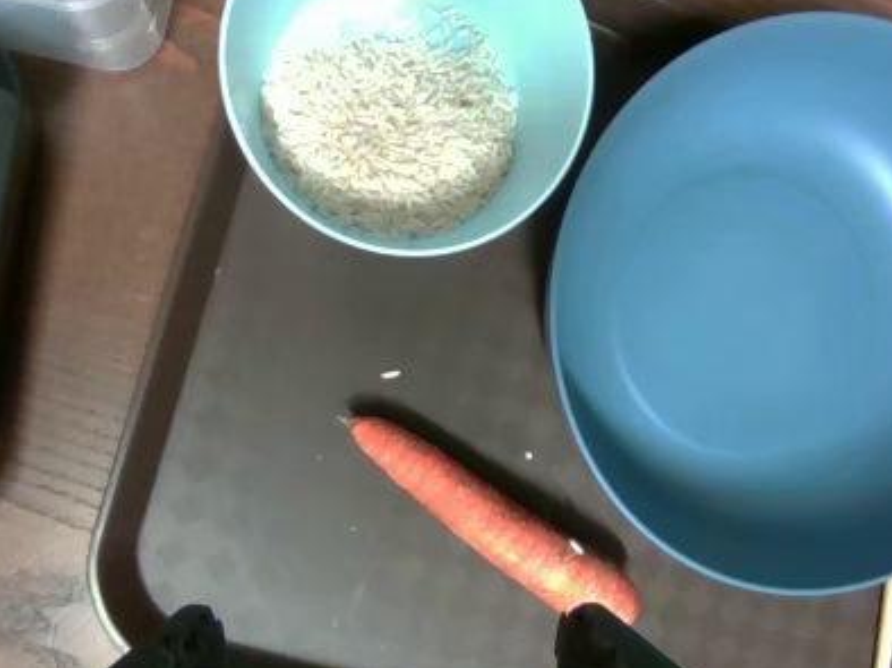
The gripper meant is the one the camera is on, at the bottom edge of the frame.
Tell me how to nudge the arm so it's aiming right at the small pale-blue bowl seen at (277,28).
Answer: Left 38 mm, up 71 mm
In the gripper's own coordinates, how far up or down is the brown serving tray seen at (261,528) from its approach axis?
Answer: Down 101 mm
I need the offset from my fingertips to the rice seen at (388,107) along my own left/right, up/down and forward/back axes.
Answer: Right 1 mm, up 45 mm, forward 207 mm
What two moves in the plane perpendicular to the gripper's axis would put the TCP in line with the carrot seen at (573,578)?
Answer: Right 69 mm, down 110 mm
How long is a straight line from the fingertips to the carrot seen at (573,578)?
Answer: 191 mm
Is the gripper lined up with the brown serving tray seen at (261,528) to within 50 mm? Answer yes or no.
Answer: No
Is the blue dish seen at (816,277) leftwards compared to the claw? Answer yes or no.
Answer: No
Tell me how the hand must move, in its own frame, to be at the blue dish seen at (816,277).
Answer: Right 176 mm, down 21 mm, forward 218 mm
